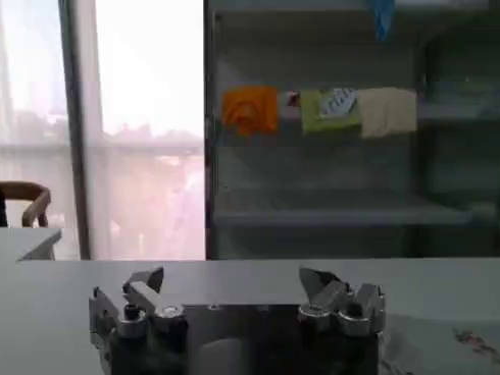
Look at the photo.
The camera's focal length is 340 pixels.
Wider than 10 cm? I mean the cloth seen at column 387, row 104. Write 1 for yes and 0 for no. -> 1
